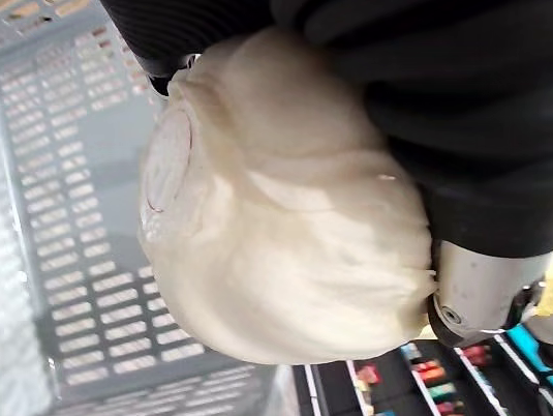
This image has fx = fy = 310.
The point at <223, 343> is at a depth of 9.7 centimeters.
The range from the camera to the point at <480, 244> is 7.1 centimeters.
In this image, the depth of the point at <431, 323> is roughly 9.3 centimeters.
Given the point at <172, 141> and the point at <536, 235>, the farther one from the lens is the point at <172, 141>.
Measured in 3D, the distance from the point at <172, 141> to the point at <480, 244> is 8.3 centimeters.
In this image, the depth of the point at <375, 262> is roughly 8.0 centimeters.
